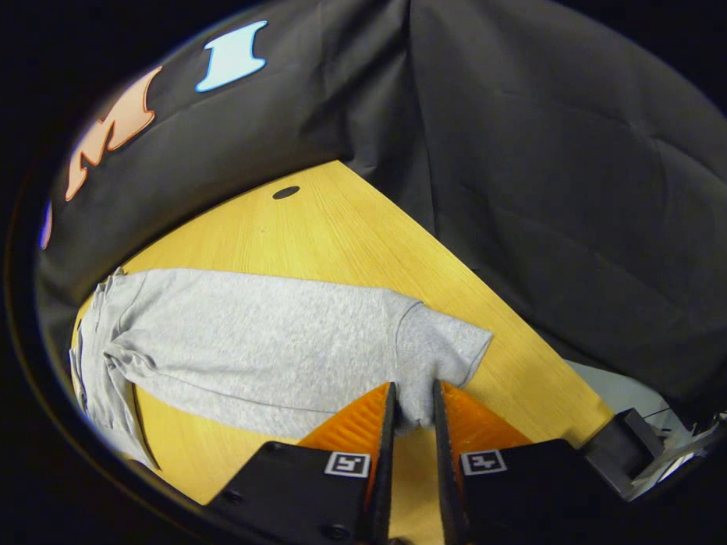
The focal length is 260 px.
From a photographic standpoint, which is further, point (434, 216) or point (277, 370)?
point (434, 216)

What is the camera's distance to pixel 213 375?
6.60 inches

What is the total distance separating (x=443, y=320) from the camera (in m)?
0.169

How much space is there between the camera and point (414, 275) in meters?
0.227

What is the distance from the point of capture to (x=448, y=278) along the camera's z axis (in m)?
0.215

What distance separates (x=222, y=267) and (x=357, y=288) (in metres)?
0.214

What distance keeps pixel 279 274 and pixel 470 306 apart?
201 millimetres

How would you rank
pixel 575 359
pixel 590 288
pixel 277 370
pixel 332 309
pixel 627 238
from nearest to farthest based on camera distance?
pixel 277 370, pixel 332 309, pixel 627 238, pixel 590 288, pixel 575 359

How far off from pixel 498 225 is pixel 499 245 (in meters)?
0.071

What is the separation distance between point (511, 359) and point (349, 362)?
0.379 feet

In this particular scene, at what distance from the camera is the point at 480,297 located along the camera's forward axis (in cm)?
19.0

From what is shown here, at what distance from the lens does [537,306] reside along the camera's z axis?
61.3 cm

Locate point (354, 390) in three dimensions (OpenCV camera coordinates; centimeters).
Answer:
(-0.9, 8.8, 15.0)

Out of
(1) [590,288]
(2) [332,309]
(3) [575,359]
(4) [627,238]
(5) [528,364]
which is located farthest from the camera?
(3) [575,359]

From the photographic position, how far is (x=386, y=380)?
0.497 ft

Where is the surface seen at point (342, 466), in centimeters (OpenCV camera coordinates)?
(-1.2, 7.0, 5.7)

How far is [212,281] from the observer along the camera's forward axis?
0.896 ft

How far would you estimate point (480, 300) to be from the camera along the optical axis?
0.188 metres

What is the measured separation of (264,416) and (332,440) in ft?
0.290

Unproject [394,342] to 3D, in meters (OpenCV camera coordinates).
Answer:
(0.021, 0.056, 0.169)

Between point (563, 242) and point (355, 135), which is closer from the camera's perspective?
point (563, 242)

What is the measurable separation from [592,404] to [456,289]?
0.516ft

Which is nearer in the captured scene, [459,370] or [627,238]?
[459,370]
